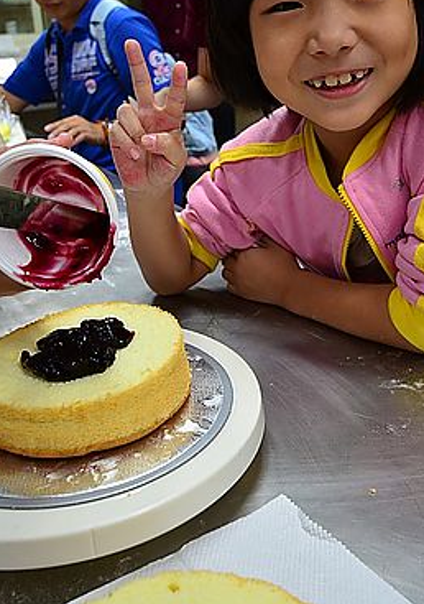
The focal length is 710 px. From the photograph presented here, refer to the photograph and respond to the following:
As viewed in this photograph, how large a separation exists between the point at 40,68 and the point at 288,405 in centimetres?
201

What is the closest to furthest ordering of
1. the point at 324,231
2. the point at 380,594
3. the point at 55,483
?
the point at 380,594 < the point at 55,483 < the point at 324,231

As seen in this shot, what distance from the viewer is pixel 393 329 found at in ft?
2.73

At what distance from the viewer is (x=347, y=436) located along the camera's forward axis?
697 mm

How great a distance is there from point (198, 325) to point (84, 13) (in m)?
1.47

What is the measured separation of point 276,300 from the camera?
98cm

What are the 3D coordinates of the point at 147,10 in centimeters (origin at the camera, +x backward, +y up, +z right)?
(-232, 99, -22)

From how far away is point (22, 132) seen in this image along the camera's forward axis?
6.65 ft

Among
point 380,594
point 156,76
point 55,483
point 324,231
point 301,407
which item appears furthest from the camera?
point 156,76

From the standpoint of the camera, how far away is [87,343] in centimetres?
71

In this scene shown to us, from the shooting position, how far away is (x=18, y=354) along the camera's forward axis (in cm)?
73

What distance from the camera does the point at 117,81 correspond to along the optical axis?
205cm

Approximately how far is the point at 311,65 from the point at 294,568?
21.4 inches

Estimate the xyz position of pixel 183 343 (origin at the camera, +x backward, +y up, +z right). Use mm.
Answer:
(-755, -43, -30)

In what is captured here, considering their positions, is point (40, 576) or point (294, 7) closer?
point (40, 576)

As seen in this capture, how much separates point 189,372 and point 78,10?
1743 mm

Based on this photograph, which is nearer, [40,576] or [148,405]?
[40,576]

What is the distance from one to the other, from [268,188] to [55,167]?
1.06ft

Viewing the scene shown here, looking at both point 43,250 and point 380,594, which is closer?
point 380,594

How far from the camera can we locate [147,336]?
0.75 m

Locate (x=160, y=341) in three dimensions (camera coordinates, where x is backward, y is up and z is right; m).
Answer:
(-0.74, -0.04, -0.05)

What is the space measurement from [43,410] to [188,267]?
0.44 meters

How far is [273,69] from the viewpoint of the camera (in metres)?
0.83
